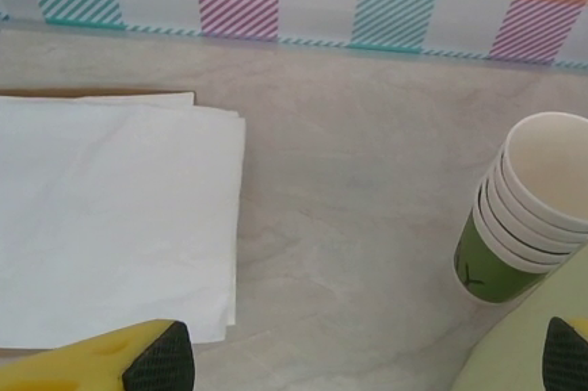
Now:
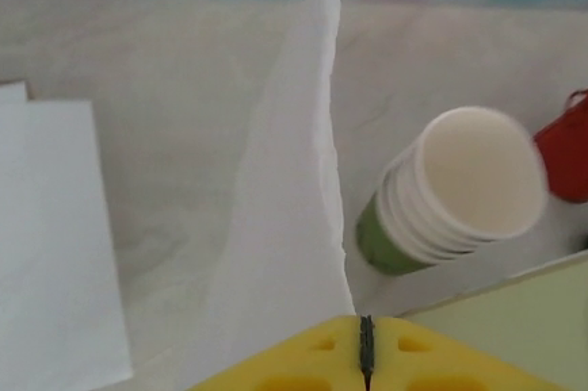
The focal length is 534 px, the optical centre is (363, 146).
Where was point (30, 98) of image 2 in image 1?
[196, 103]
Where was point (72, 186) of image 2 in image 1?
[214, 170]
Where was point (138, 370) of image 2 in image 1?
[239, 341]
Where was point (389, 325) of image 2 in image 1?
on the gripper
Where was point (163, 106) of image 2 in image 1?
[295, 132]
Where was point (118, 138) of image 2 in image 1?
[256, 153]
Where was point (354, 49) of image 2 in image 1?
[469, 103]
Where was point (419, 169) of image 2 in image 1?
[506, 155]
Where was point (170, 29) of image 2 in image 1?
[309, 76]
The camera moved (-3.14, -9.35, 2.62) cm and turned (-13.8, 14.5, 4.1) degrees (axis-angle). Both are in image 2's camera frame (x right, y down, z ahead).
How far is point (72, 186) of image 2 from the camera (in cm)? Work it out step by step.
Match in image 1: (214, 170)
Lens distortion: small
With the camera's turn undone = (214, 170) rotated by (13.8, -14.5, -4.1) degrees = (46, 52)
Shift in y = 52 − 186 = -134 px
Pixels from centre = 52 − 146 = -94 px
Depth = (focal length × move down − pixels from centre × move ahead) / shift = (534 × (-9.35) − (-94) × 2.62) / (-134) = (-4992.9 − (-246.28)) / (-134) = -4746.62 / (-134) = 35.4 cm
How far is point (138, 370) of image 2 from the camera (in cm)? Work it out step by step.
Match in image 1: (239, 341)
Lens distortion: small
With the camera's turn undone = (239, 341) rotated by (13.8, -14.5, -4.1) degrees = (107, 228)
Shift in y = 228 − 370 = -142 px
Pixels from centre = 228 − 146 = 82 px
Depth = (focal length × move down − pixels from centre × move ahead) / shift = (534 × (-9.35) − 82 × 2.62) / (-142) = (-4992.9 − 214.84) / (-142) = -5207.74 / (-142) = 36.7 cm
